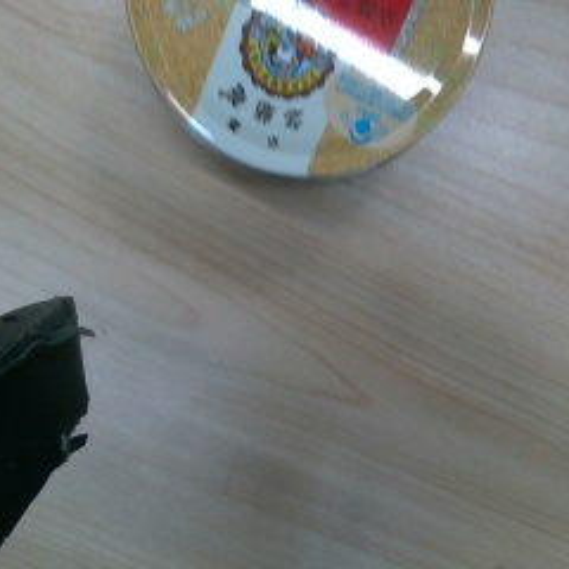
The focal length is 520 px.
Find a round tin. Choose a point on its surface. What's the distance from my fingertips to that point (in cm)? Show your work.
Where the fingertips would meet: pixel (333, 323), depth ~ 11.2 cm
Round tin: pixel (309, 84), depth ~ 9.9 cm
Ahead = object depth - fingertip depth = 9.9 - 11.2 = -1.3 cm
Right of the fingertips ~ -0.6 cm
Down from the fingertips ~ -4.7 cm
Distance = sqrt(ahead**2 + right**2 + down**2) = sqrt((-1.3)**2 + (-0.6)**2 + (-4.7)**2) = 4.9 cm
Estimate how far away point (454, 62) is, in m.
0.099
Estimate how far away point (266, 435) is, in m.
0.141
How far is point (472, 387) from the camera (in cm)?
14.0
